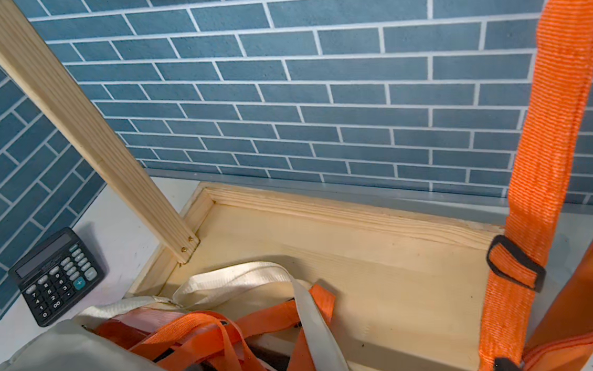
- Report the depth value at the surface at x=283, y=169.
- 29.1 inches
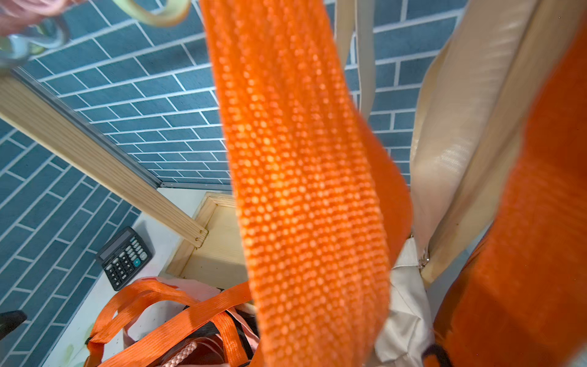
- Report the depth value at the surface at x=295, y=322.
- 2.1 inches
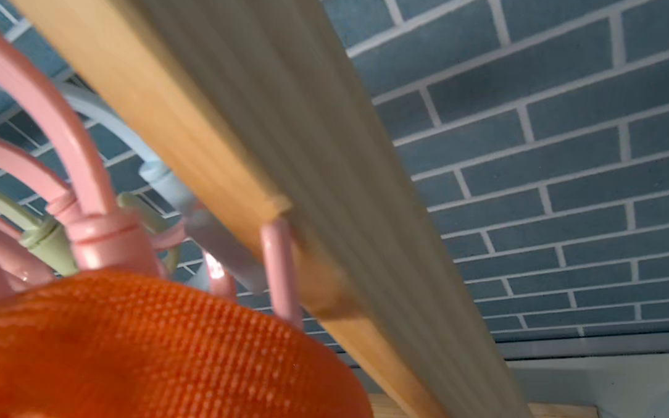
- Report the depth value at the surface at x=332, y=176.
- 3.5 inches
